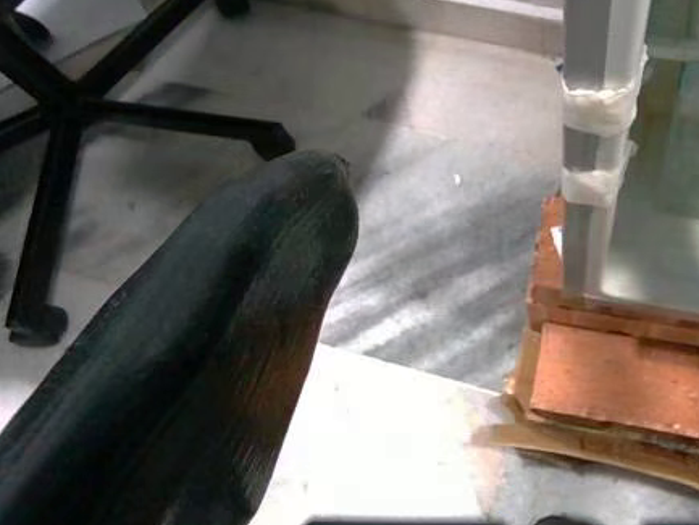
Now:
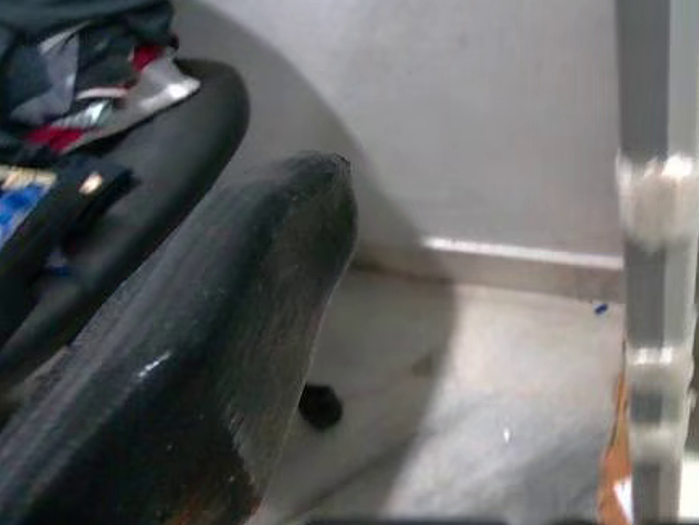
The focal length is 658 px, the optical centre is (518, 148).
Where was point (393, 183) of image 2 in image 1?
out of view
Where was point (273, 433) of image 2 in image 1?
on the gripper
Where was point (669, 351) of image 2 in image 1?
[610, 86]
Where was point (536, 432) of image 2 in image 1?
[487, 178]
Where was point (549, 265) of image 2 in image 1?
[513, 17]
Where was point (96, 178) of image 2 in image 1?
out of view
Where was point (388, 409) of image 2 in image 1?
[340, 149]
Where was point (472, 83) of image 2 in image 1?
out of view
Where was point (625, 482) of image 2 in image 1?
[563, 226]
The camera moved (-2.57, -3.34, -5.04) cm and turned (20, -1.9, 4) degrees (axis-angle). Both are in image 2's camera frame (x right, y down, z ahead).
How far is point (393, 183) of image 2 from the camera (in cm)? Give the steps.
Same point in image 1: out of view, so can't triangulate
Estimated depth ≈ 98.9 cm
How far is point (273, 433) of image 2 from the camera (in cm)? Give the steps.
Same point in image 1: it moves with the camera, so can't triangulate
Estimated depth ≈ 7.6 cm
